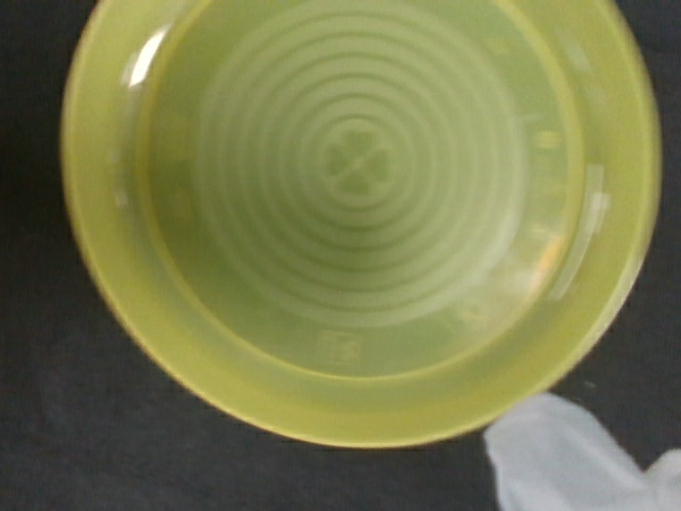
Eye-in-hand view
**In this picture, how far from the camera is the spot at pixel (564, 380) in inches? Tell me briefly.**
The camera sees the spot at pixel (564, 380) at a depth of 8.6 in.

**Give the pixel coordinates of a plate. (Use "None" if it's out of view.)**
(351, 214)

